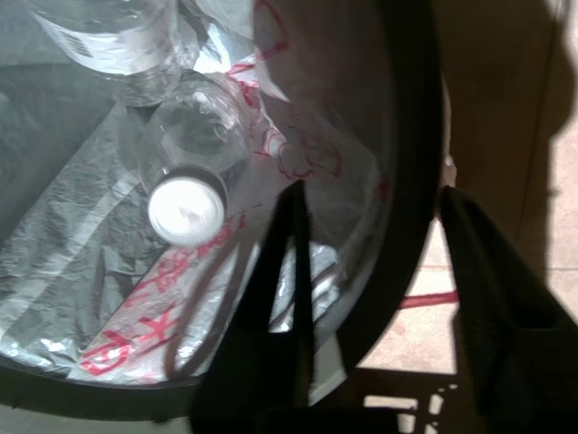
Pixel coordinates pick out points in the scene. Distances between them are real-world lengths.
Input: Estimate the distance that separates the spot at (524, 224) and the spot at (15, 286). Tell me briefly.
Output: That's roughly 0.420m.
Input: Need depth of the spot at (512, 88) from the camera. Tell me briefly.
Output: Depth: 0.364m.
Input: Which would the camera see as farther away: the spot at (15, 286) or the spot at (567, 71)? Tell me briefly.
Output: The more distant is the spot at (567, 71).
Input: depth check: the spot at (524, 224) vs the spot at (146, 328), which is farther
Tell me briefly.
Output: That would be the spot at (524, 224).
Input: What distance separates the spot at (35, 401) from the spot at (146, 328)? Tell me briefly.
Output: The distance is about 0.049m.
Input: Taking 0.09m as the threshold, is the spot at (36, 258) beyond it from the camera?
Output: Yes
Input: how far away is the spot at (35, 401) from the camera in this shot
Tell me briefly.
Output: 0.193m.
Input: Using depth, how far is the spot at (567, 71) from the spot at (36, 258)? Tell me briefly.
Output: Around 0.408m, point to point.
